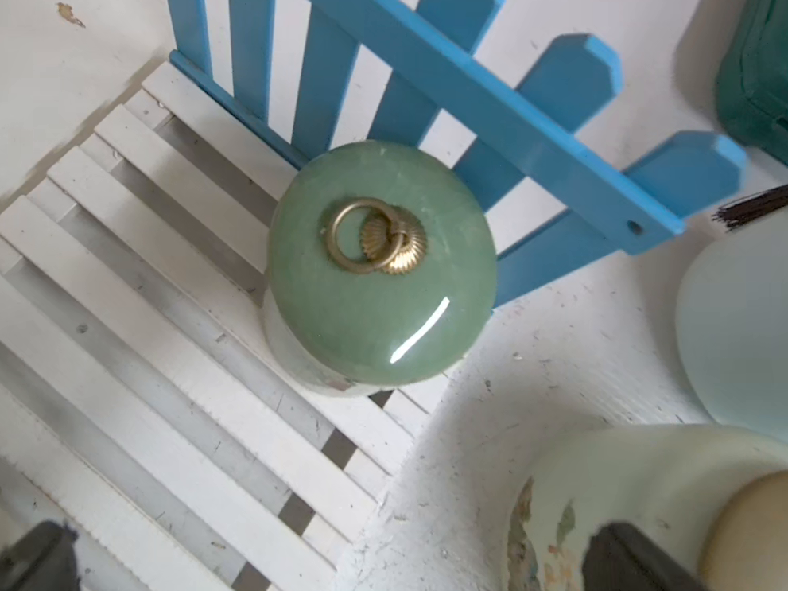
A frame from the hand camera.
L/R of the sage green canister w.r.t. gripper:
right
